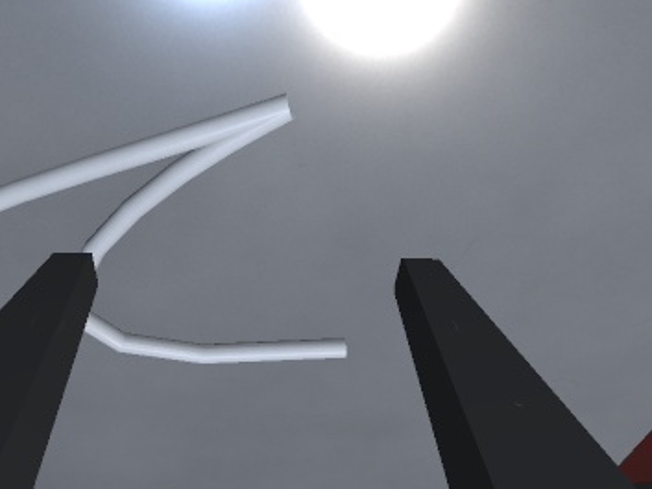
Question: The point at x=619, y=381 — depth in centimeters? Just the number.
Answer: 20.8

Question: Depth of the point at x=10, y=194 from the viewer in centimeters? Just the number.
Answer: 11.1

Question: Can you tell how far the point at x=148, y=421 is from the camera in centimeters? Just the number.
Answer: 19.3

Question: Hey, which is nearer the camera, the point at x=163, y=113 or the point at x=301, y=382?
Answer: point at x=163, y=113

